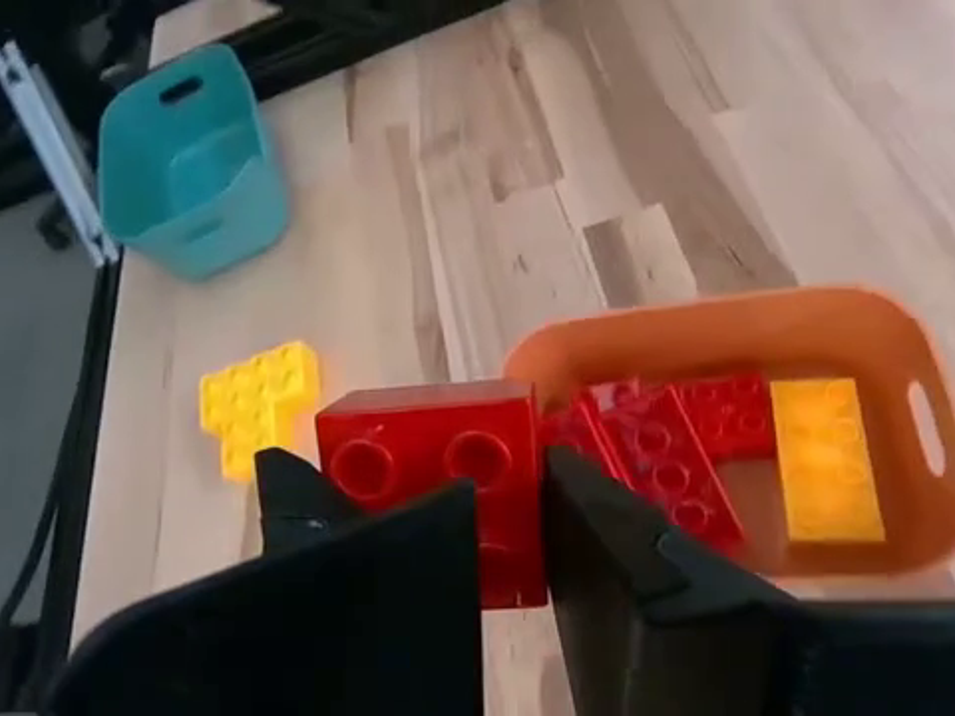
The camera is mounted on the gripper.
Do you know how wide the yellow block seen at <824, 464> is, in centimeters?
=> roughly 3.2 cm
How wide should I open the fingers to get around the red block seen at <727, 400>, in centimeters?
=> 3.0 cm or so.
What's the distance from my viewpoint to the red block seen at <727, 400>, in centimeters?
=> 26.8 cm, roughly.
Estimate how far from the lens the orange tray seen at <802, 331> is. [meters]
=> Approximately 0.265 m.
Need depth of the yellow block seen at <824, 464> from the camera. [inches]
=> Around 9.8 in.
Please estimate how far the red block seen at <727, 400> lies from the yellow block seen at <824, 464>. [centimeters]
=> About 4.3 cm apart.
